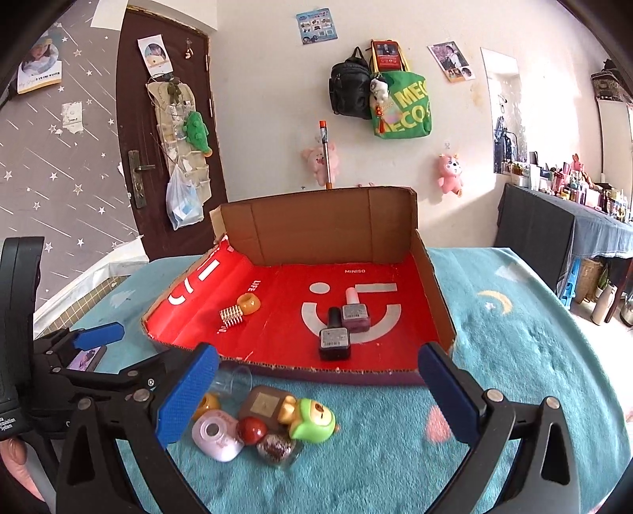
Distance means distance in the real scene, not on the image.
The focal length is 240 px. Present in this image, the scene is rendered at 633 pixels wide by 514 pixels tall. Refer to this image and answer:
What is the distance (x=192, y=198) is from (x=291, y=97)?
815 millimetres

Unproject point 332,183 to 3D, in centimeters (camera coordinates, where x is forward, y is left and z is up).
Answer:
(130.0, -8.6, 51.5)

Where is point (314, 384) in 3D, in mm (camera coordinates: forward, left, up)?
(232, 3, -112)

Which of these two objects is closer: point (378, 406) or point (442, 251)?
point (378, 406)

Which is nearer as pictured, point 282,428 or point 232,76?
point 282,428

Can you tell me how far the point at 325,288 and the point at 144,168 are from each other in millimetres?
987

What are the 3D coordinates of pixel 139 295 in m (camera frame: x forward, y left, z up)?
(0.444, 0.406, -0.046)

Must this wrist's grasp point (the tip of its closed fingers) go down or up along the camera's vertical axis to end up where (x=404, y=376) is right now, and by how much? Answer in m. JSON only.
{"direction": "down", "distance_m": 0.054}

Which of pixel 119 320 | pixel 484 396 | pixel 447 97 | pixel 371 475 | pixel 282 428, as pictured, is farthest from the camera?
pixel 447 97

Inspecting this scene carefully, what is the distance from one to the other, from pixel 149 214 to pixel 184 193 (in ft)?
0.660

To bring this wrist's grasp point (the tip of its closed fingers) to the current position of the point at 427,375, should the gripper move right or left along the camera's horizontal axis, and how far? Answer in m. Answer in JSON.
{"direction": "right", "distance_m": 0.048}

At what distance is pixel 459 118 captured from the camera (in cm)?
102.0

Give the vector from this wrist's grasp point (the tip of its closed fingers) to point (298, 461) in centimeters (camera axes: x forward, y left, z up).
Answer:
(3.0, 1.7, -12.0)

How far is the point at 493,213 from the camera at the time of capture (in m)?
1.258

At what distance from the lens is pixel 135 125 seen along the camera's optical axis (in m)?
0.669

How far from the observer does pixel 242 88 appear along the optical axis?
1128mm

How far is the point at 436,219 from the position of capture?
1366 mm

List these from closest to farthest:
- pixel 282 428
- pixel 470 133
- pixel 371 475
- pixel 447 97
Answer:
pixel 371 475 < pixel 282 428 < pixel 447 97 < pixel 470 133

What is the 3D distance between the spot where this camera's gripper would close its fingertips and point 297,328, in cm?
18.3

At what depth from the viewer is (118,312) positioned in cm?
38.9

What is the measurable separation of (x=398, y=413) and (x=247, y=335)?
0.208 m

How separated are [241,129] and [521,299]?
1.588 meters

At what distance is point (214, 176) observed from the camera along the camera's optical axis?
52.79 inches

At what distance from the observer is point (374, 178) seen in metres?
1.315

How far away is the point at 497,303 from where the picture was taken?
290 mm

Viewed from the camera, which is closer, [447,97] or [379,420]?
[379,420]

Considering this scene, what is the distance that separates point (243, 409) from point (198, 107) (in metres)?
1.565
